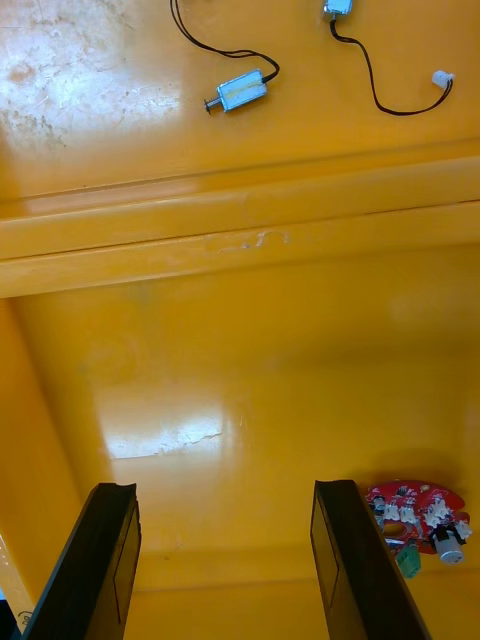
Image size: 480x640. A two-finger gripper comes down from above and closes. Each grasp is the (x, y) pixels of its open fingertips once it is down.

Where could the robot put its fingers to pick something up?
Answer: [[220, 58], [246, 132]]

